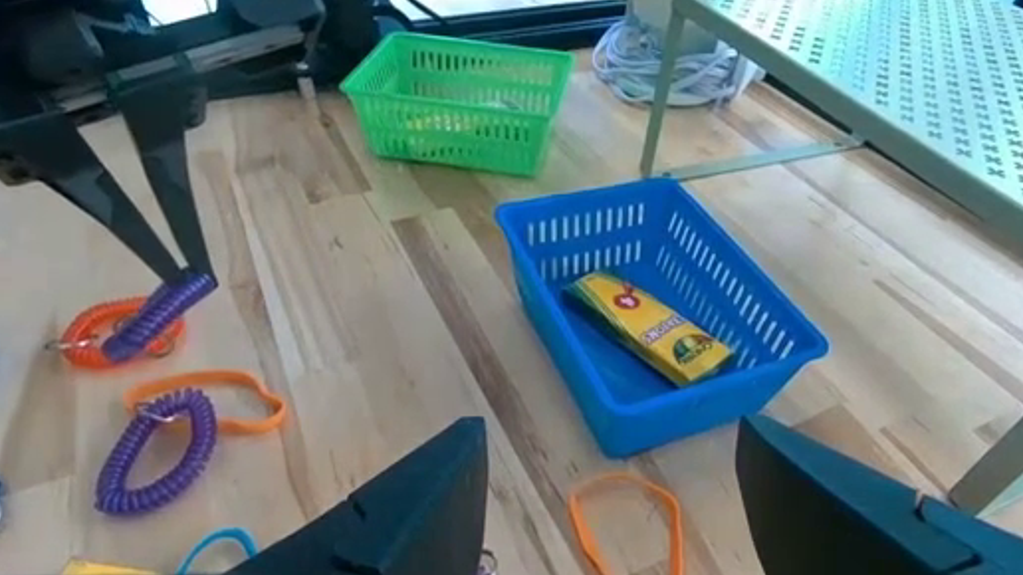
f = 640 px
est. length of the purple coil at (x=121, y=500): 5.9cm
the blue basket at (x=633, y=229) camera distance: 39.3cm
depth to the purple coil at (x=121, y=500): 26.6cm
